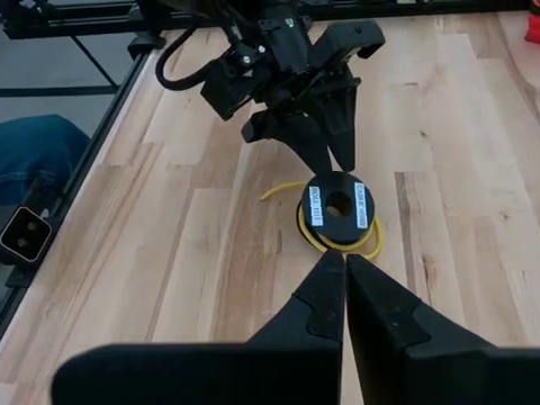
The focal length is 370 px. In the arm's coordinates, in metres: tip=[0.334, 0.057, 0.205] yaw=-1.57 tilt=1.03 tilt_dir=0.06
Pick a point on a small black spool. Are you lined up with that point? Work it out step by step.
Small black spool: at (338, 201)
Going straight down, the gripper lands at: (355, 402)
Error right in the picture ≈ -0.003 m
Error up in the picture ≈ 0.160 m
Picture right, in the arm's axes = (cos(yaw), sin(yaw)) = (cos(-1.57), sin(-1.57)) = (0.001, -1.000)
Picture up, in the arm's axes = (-sin(yaw), cos(yaw)) = (1.000, 0.001)
Move = error right × picture right + error up × picture up = -0.003 × (0.001, -1.000) + 0.160 × (1.000, 0.001) = (0.160, 0.003) m
Target = tip + move = (0.334, 0.057) + (0.160, 0.003) = (0.494, 0.060) m
Length of the move = √(0.160² + 0.003²) = 0.160 m
Lined up (within 0.02 m)? 0.160 ≥ 0.02, so no
